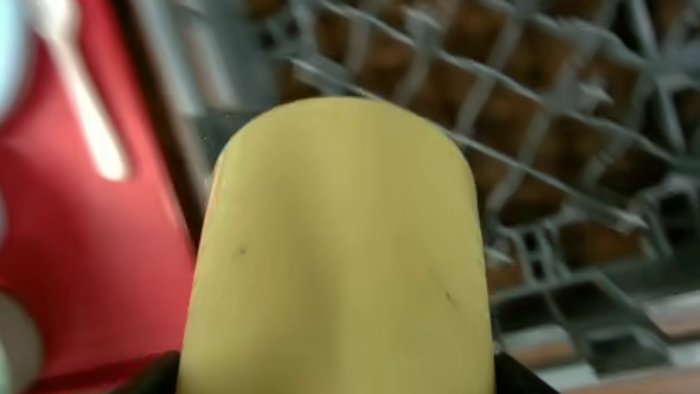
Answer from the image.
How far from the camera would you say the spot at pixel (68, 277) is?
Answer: About 36.1 centimetres.
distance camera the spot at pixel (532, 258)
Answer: About 27.4 centimetres.
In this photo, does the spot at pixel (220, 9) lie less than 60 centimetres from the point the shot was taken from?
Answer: Yes.
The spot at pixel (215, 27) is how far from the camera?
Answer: About 24.5 centimetres.
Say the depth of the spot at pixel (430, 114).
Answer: About 28.1 centimetres.
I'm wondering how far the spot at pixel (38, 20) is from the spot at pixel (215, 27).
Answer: About 17.5 centimetres.
